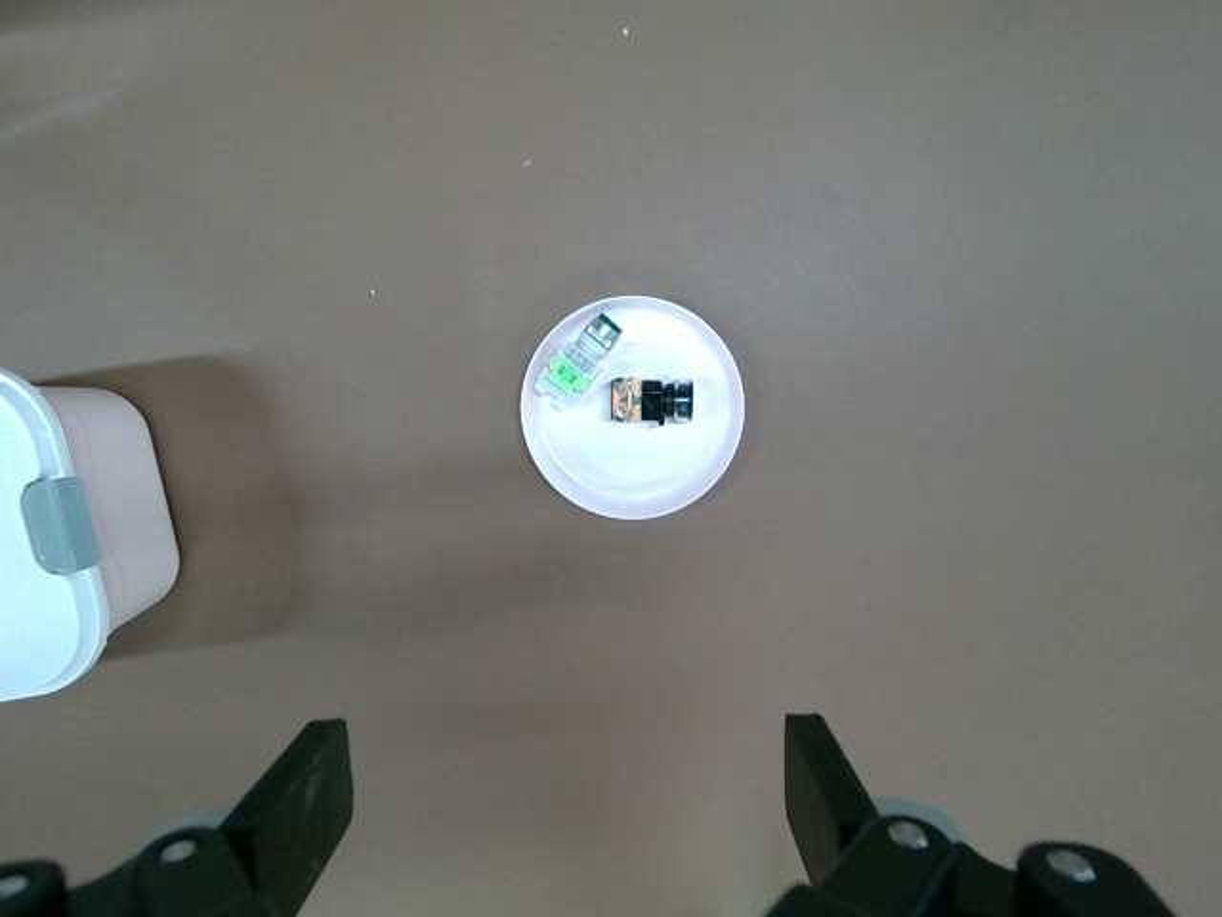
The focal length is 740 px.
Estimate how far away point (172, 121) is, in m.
0.605
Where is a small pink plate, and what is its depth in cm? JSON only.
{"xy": [650, 503], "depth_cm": 62.7}
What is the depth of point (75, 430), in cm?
53.1
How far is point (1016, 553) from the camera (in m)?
0.628
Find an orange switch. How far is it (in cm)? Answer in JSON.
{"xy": [650, 402], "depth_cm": 60.1}
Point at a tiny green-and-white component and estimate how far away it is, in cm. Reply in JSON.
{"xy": [575, 360], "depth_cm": 59.4}
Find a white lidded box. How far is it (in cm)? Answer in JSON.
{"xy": [60, 553], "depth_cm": 49.6}
